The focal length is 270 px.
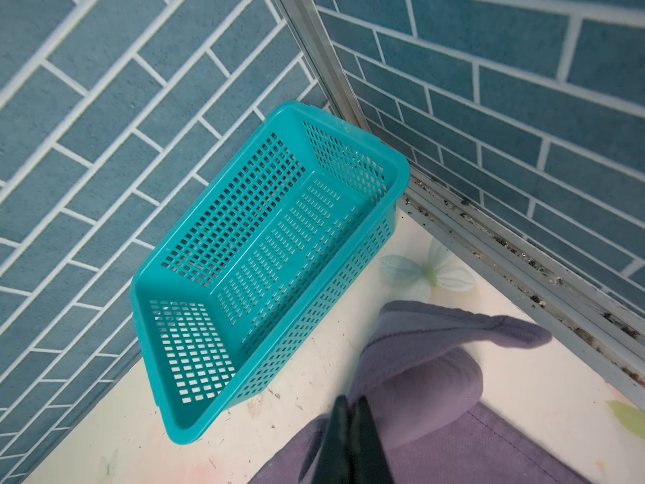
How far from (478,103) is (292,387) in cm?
35.4

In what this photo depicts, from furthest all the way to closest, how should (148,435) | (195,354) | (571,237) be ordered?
(148,435) → (195,354) → (571,237)

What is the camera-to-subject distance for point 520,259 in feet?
1.026

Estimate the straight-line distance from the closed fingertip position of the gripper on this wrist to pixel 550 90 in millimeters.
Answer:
213

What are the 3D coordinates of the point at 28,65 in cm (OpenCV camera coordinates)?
(-27.1, -15.3, 28.6)

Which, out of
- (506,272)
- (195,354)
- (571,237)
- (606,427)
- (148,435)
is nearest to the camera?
(606,427)

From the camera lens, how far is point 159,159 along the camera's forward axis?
0.381 m

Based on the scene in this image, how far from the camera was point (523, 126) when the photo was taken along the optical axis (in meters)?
0.201

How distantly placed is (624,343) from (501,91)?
0.258 metres

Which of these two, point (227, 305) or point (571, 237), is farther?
point (227, 305)

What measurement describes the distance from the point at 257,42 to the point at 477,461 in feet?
1.634

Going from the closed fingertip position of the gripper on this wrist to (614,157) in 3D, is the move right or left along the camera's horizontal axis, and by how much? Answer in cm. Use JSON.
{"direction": "right", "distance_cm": 17.8}

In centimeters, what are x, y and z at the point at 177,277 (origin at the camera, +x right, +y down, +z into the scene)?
(-22.1, 5.3, 44.2)

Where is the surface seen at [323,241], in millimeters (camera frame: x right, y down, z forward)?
(4, 1, 415)

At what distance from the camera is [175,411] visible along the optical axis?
290mm

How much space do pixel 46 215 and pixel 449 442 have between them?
0.502 meters

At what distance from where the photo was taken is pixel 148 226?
16.60 inches

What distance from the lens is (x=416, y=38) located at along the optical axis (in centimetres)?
23.3

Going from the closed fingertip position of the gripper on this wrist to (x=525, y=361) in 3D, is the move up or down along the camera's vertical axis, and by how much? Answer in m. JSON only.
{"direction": "down", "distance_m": 0.054}

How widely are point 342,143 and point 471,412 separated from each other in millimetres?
310

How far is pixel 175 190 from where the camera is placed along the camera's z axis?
0.412 m

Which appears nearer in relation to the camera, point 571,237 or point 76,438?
point 571,237

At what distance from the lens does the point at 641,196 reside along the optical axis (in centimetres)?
15.9

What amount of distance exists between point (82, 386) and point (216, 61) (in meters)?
0.562

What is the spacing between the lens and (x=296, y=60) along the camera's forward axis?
0.402 metres

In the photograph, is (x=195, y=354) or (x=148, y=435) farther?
(x=148, y=435)

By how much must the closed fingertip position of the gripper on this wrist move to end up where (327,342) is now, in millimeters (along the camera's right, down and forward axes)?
(1, 68, 255)
